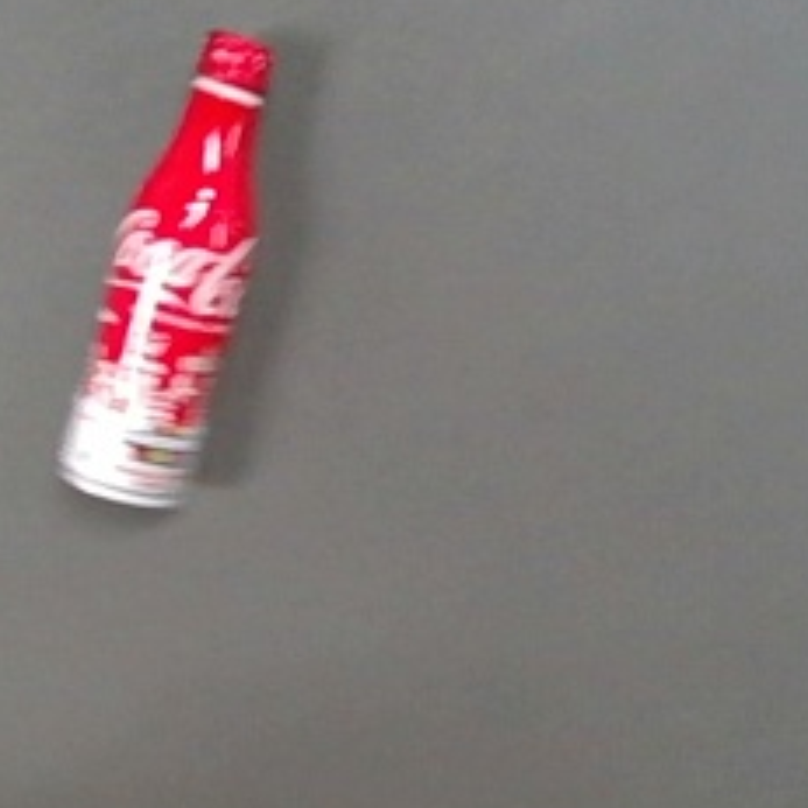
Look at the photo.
What's the actual width across the bottle in mm? Roughly is fine. Approx. 52 millimetres
What is the longest measurement of the bottle in mm? Roughly is fine. Approx. 194 millimetres
Guess how far the bottle is from the lens. (in mm) Roughly is fine. Approx. 531 millimetres
